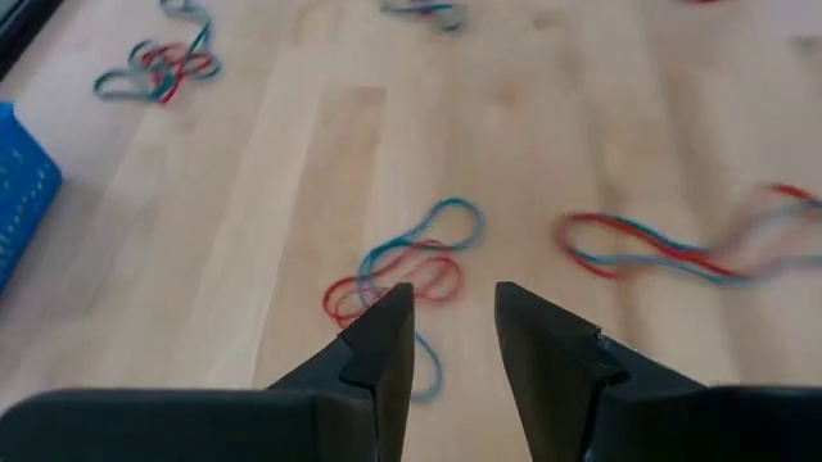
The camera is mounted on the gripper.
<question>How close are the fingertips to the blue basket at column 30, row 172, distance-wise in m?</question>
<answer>The gap between the jaw tips and the blue basket is about 0.311 meters.</answer>
